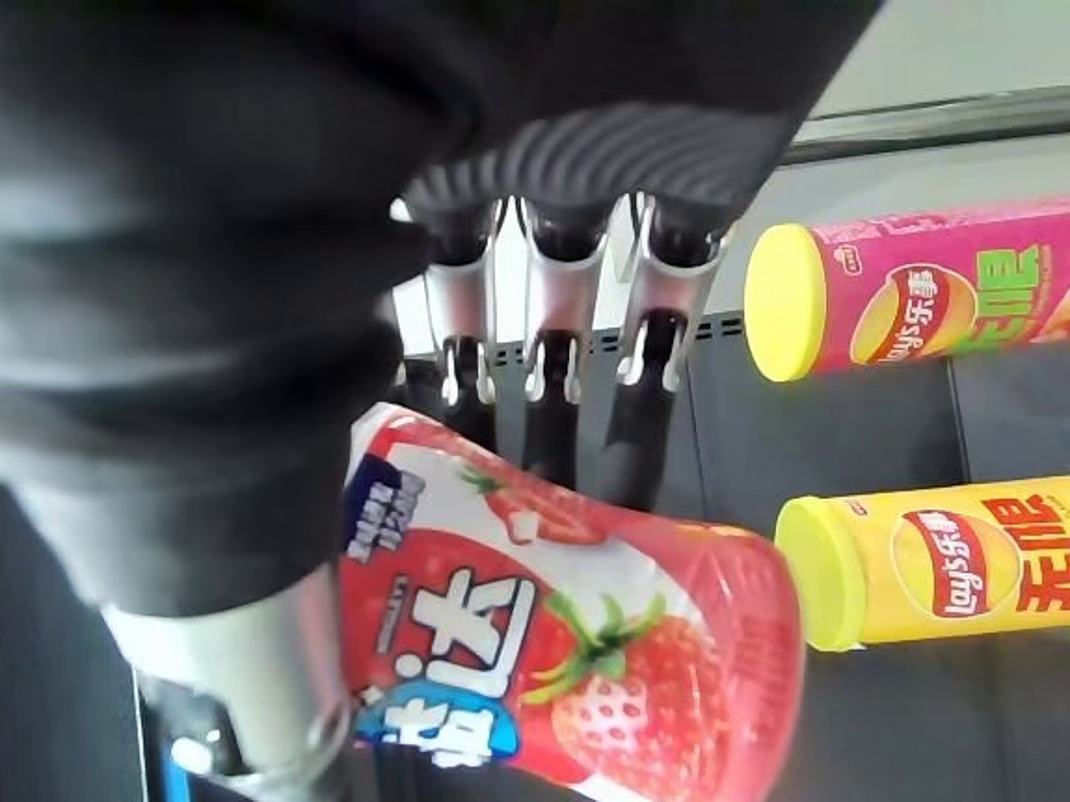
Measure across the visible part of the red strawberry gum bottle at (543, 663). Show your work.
Physical span: about 4.9 cm
Endpoints: (509, 763), (600, 504)
Span in the image = sqrt((600 - 509)^2 + (763 - 504)^2) = 275 px
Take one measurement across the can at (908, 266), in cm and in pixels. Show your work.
Physical span: about 6.4 cm
Endpoints: (903, 214), (917, 358)
Span in the image = sqrt((917 - 903)^2 + (358 - 214)^2) = 145 px
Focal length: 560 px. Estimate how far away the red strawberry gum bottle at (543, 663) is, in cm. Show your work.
Distance from the camera = focal length * physical span / span in the image = 560 * 4.9 / 275 = 10.0 cm
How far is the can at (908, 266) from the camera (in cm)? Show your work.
Distance from the camera = focal length * physical span / span in the image = 560 * 6.4 / 145 = 24.7 cm
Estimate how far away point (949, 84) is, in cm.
45.9
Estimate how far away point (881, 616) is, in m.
0.242
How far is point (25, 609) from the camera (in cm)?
59.5
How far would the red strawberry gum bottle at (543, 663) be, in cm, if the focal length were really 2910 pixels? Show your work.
Distance from the camera = focal length * physical span / span in the image = 2910 * 4.9 / 275 = 51.9 cm
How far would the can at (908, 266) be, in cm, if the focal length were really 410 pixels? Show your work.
Distance from the camera = focal length * physical span / span in the image = 410 * 6.4 / 145 = 18.1 cm
